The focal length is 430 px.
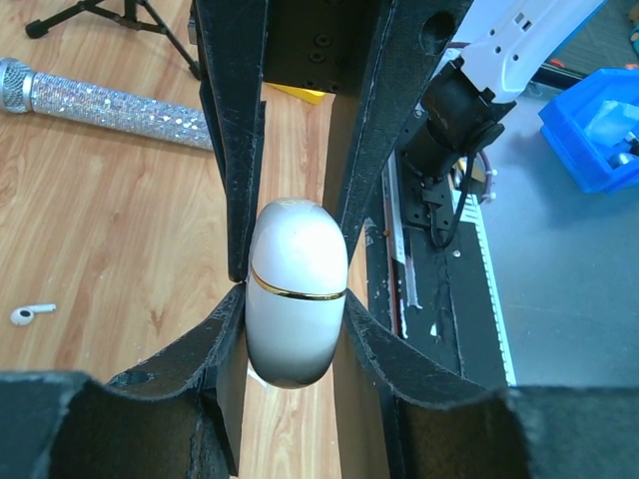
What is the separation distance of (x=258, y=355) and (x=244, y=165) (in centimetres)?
5.0

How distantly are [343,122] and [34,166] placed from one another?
0.391 m

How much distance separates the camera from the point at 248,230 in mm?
124

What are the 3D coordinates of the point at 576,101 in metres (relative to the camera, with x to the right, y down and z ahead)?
(0.393, -0.212, 0.680)

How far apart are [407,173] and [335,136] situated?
42.9 centimetres

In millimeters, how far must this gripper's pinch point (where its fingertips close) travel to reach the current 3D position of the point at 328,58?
83

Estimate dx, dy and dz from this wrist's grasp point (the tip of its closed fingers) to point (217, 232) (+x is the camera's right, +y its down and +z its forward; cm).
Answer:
(-9.5, -2.6, 28.4)

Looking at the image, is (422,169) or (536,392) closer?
(536,392)

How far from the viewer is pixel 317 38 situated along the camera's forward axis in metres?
0.142

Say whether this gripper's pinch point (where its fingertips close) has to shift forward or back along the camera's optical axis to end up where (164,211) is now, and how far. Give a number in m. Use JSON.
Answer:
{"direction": "forward", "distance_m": 0.275}

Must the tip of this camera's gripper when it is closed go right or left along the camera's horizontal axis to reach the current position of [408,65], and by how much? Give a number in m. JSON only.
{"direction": "right", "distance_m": 0.032}

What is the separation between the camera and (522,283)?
539 mm

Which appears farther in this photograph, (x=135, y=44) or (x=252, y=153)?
(x=135, y=44)

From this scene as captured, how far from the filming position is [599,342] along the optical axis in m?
0.534

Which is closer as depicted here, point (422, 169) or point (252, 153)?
point (252, 153)

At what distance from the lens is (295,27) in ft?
0.453

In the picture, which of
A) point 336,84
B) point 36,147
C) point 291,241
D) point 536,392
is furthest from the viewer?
point 36,147

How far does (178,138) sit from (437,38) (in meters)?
0.392

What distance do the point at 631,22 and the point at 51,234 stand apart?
13.052 ft

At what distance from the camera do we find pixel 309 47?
0.146 m

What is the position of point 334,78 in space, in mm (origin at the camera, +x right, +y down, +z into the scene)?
(5, -59, 160)

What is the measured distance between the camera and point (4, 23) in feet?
1.542

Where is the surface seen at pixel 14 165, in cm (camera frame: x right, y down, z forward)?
(-29.1, -7.1, 39.3)

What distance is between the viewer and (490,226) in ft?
1.876

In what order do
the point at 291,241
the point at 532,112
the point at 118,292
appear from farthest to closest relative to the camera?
1. the point at 532,112
2. the point at 118,292
3. the point at 291,241

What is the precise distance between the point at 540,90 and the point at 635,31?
3.041 m

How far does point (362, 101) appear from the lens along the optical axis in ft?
0.369
